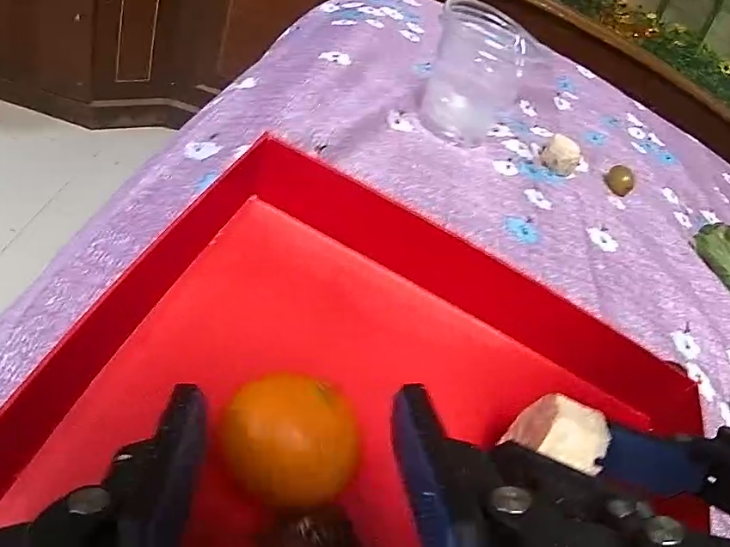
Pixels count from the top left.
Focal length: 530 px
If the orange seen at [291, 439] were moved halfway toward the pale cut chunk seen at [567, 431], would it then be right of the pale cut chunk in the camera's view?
no
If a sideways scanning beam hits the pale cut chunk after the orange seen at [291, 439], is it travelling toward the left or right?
right
